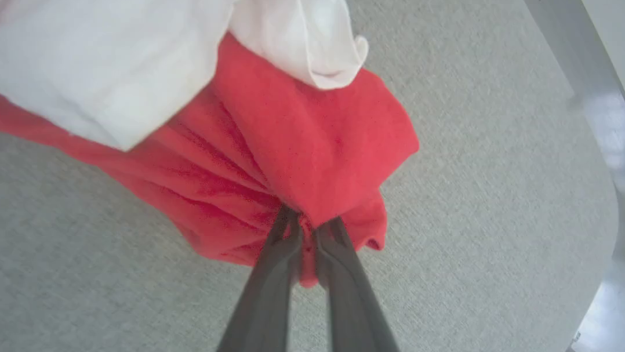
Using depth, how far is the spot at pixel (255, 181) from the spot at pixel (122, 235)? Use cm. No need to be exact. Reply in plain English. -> The spot at pixel (255, 181) and the spot at pixel (122, 235) sit about 7 centimetres from each other.
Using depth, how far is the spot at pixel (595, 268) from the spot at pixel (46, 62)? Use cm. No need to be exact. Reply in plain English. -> The spot at pixel (595, 268) and the spot at pixel (46, 62) sit about 43 centimetres from each other.
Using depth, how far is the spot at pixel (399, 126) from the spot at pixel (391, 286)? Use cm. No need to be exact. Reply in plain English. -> The spot at pixel (399, 126) and the spot at pixel (391, 286) sit about 11 centimetres from each other.
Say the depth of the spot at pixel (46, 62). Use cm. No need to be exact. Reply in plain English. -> The depth of the spot at pixel (46, 62) is 7 centimetres.
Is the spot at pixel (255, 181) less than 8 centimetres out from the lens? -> no
